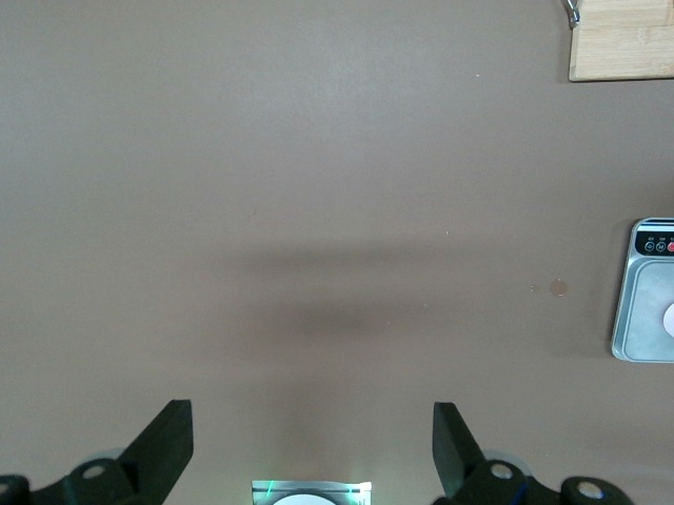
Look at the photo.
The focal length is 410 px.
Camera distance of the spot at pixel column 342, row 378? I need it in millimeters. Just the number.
614

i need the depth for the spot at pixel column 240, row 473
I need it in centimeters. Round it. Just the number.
66

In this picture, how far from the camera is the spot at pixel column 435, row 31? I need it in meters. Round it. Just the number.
0.49

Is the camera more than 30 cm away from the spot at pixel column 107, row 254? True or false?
true

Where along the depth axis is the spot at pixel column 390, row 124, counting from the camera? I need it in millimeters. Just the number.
522

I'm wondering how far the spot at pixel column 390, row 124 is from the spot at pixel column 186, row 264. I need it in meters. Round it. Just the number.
0.34

